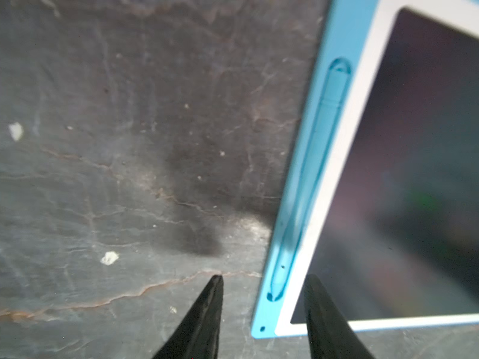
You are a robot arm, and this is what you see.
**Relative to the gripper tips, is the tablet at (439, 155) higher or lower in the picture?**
higher

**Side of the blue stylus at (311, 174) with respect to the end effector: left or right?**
right

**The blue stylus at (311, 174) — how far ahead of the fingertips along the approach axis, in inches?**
1 in

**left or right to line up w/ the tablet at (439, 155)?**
right

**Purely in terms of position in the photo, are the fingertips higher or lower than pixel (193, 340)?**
higher

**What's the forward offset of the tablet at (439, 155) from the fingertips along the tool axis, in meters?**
0.03 m

